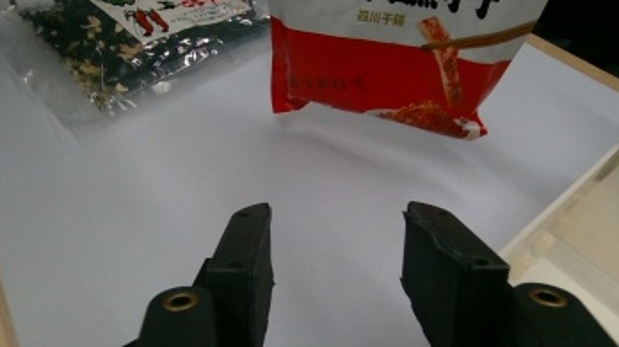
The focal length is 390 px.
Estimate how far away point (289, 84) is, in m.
0.26
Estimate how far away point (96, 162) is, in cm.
25.6
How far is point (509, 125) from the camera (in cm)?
32.1
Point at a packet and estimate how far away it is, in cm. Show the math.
Location: (401, 54)
Edge pixels: (273, 65), (509, 65)
Apparent size = 509 - 273 = 236 px
True size ≈ 14.1 cm
Depth = focal length * true size / apparent size = 390 * 14.1 / 236 = 23.3 cm
